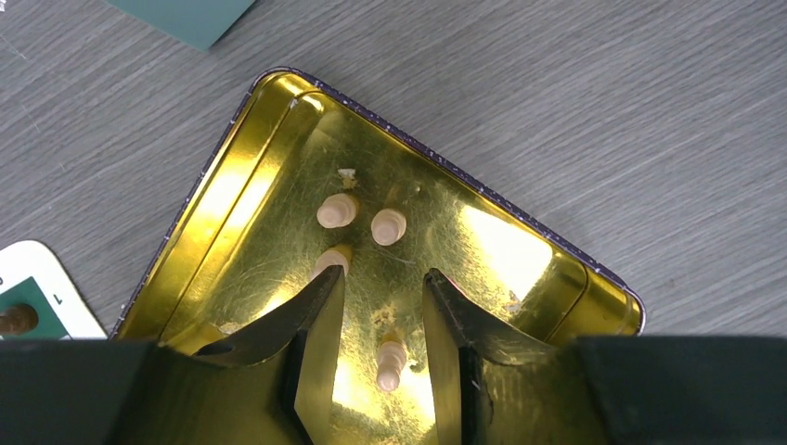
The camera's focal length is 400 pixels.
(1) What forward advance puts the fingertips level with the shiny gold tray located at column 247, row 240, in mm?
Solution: 44mm
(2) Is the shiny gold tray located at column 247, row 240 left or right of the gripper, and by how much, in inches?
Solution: left 2.7in
